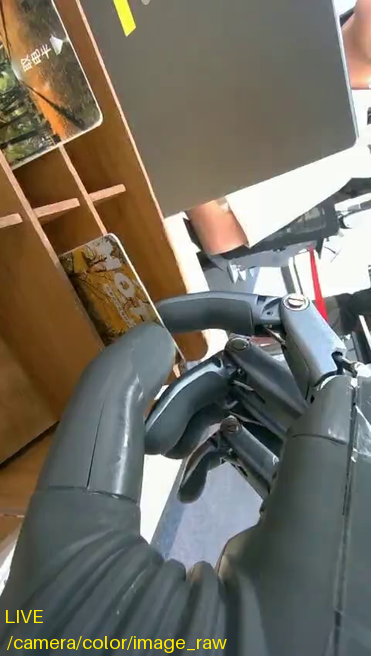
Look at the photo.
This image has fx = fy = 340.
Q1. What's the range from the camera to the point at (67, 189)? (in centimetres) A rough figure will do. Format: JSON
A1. {"value_cm": 14}

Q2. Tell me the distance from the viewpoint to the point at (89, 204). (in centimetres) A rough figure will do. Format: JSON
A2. {"value_cm": 14}

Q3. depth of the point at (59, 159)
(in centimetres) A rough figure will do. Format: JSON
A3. {"value_cm": 14}

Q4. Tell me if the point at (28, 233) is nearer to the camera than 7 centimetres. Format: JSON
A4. {"value": false}

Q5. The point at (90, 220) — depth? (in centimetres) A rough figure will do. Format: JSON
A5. {"value_cm": 14}

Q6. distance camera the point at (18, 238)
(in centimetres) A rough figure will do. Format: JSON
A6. {"value_cm": 13}

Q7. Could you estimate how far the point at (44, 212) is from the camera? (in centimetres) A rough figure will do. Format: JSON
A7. {"value_cm": 13}

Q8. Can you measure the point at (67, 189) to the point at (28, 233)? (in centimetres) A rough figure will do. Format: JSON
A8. {"value_cm": 3}

